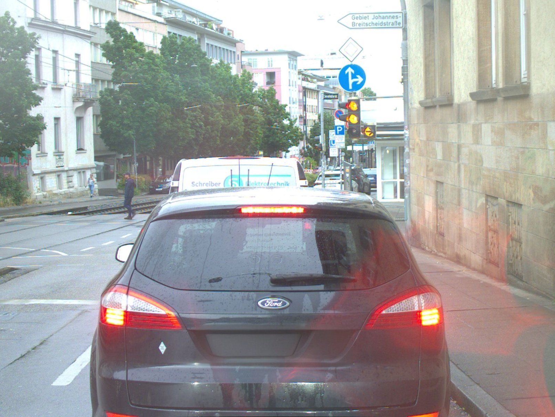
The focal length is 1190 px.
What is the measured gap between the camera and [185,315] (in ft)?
17.5

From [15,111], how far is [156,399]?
202ft

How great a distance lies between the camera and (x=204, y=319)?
5235mm

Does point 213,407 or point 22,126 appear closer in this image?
point 213,407

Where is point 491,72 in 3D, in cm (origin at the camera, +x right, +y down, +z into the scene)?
(306, -193, 1698)

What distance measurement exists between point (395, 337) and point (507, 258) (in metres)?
11.1

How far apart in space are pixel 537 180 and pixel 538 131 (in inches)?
23.0

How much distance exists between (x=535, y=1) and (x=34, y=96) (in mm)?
52470

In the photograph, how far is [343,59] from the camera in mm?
24659

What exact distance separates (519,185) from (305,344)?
10.4 meters

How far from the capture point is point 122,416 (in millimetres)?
5342

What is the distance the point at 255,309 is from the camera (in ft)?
17.5

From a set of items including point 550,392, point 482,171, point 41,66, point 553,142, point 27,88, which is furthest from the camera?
point 41,66

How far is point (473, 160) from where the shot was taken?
1839 centimetres

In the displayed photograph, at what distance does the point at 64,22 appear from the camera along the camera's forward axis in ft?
247

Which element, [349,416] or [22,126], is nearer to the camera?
[349,416]

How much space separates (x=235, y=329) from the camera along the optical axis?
17.1 ft

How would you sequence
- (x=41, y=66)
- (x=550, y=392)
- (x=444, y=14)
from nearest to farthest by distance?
(x=550, y=392), (x=444, y=14), (x=41, y=66)

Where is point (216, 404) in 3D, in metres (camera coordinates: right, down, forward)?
(-0.27, 0.87, 5.30)

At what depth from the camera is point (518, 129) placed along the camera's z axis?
49.7 feet

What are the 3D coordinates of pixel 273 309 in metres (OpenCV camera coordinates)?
(-0.02, 0.44, 5.26)

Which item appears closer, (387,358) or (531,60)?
(387,358)

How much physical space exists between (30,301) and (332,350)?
10.8 meters
